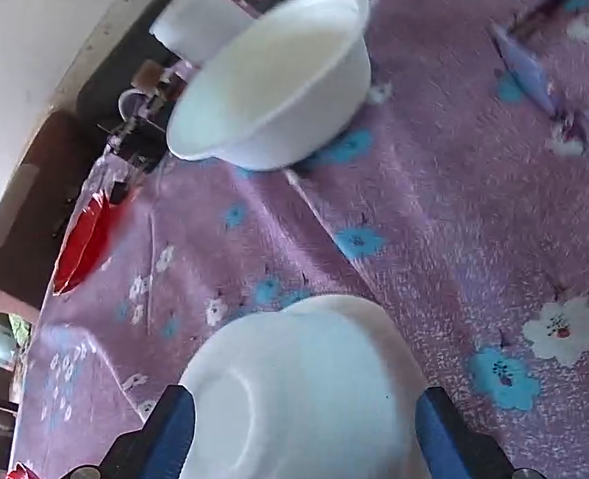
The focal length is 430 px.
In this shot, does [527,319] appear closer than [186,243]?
Yes

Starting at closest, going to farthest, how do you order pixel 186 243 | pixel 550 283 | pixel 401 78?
pixel 550 283 → pixel 401 78 → pixel 186 243

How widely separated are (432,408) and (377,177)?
138 mm

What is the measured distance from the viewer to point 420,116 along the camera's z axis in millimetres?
212

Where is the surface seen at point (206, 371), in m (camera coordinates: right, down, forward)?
(-0.034, 0.049, 0.153)

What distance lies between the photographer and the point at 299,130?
21.3 centimetres

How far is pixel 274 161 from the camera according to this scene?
0.792ft

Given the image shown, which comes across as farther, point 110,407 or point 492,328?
point 110,407

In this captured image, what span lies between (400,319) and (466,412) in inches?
1.86

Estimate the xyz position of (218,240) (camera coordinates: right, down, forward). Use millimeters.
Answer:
(-54, 1, 303)

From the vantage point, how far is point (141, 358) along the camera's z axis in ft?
1.01

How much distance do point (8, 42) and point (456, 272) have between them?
2.20 m

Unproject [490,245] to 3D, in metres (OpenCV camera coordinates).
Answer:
(0.076, 0.001, 0.153)

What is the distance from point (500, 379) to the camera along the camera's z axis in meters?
0.13

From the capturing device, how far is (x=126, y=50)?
1.51m

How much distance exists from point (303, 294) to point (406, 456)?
0.337 ft

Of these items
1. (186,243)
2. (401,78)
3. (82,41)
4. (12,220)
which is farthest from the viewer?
(82,41)

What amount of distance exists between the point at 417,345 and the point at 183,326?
7.26 inches

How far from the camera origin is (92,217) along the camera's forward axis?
23.74 inches

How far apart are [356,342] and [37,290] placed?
1.63m

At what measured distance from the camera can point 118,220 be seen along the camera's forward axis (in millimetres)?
518

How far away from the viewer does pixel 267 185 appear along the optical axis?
27.0 centimetres

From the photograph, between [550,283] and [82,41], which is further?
[82,41]
